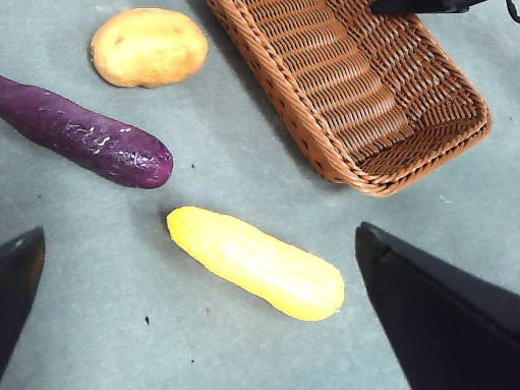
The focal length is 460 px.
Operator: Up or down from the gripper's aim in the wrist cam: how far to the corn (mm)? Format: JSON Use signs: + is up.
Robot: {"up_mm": -108}
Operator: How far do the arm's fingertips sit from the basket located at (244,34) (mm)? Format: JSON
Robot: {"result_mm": 280}
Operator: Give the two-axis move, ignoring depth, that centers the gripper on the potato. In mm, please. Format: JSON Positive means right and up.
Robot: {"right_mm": -42, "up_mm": 19}
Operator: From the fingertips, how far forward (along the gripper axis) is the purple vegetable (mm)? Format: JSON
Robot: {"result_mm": 184}
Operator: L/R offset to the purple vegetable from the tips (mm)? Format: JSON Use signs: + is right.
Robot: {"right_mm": -88}
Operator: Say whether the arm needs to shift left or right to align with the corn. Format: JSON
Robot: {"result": "right"}
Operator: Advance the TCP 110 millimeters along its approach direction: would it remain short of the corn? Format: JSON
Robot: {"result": true}
